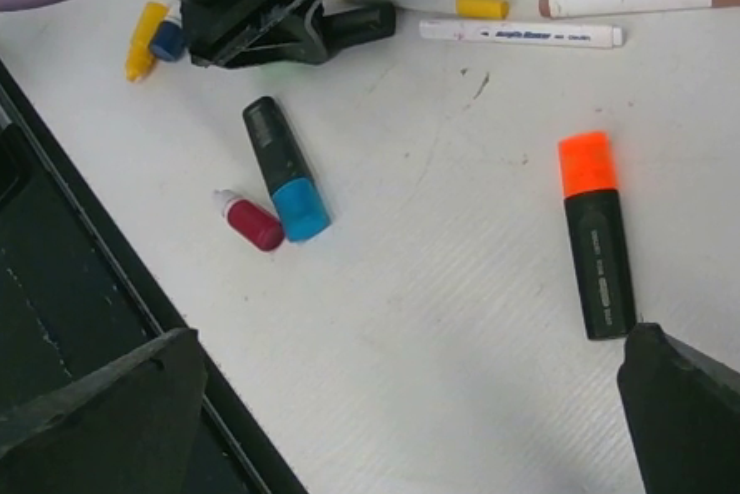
width of the orange-capped highlighter in cm? Tell me briefly.
The orange-capped highlighter: about 2.6 cm.

For the orange-capped highlighter and the blue cap located at <300, 210>, whose distance to the camera is larger? Answer in a sentence.
The blue cap lies farther out.

If you measured the orange-capped highlighter with a tape, what would you get along its longest side in cm? Answer in a sentence.
It's 10.4 cm long.

